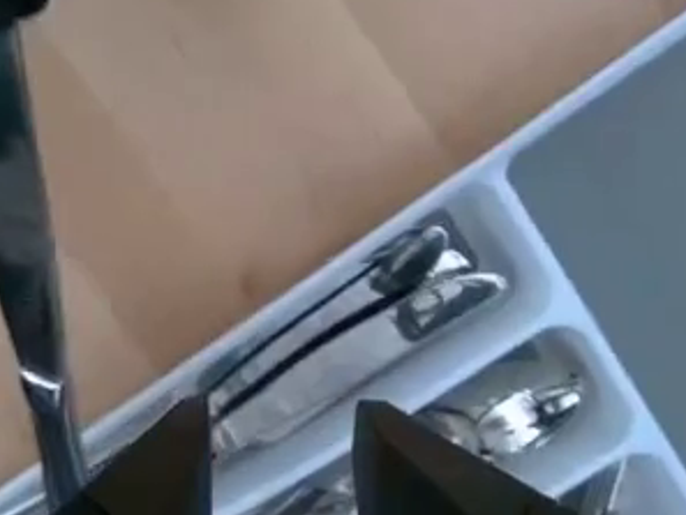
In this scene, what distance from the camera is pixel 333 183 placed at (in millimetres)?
295

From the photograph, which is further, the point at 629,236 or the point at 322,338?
the point at 629,236

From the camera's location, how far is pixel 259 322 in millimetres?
267

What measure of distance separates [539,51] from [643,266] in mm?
94

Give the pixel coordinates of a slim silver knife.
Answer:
[10, 239]

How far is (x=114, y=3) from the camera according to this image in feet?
0.886

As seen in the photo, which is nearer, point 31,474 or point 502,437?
point 31,474

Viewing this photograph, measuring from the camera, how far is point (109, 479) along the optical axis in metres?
0.074

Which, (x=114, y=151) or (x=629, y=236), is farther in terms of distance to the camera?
(x=629, y=236)

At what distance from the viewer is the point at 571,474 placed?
0.288m

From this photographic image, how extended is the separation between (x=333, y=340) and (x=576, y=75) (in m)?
0.135

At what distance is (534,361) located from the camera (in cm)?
28.4

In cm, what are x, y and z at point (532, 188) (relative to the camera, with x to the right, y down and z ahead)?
(7.0, -2.6, 30.4)

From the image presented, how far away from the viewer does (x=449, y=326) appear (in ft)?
0.939

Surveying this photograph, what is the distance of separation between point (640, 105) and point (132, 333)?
0.212 metres

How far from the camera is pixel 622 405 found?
285 millimetres

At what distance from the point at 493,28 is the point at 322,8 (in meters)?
0.064

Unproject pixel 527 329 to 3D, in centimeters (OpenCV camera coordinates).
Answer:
(6.2, 2.5, 27.2)
